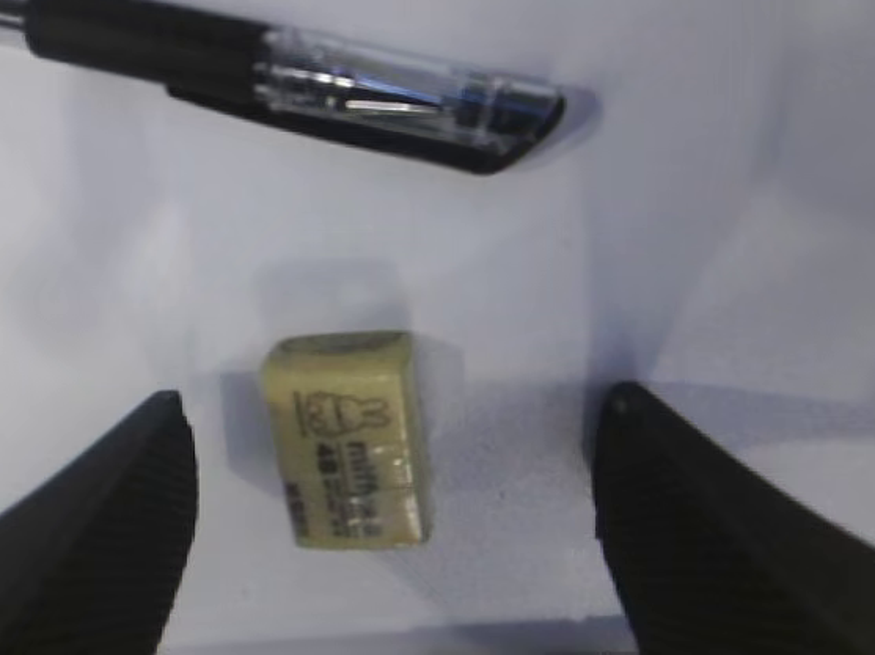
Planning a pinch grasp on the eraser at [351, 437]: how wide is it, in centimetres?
2.2 cm

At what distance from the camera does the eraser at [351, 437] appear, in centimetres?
11.2 cm

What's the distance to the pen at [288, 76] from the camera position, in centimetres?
9.7 cm

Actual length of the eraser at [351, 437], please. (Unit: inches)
1.3 in

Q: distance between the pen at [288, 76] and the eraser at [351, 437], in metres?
0.052 m

